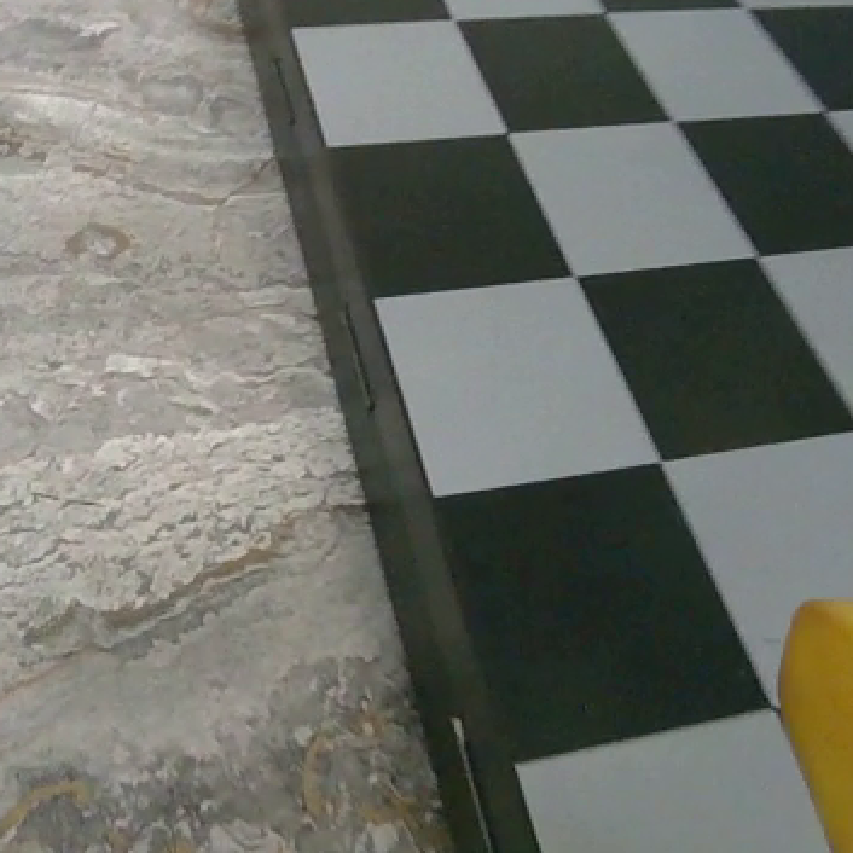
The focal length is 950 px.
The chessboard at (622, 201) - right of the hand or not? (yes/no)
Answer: yes
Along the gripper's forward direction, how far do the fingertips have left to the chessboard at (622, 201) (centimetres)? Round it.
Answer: The chessboard at (622, 201): 11 centimetres.
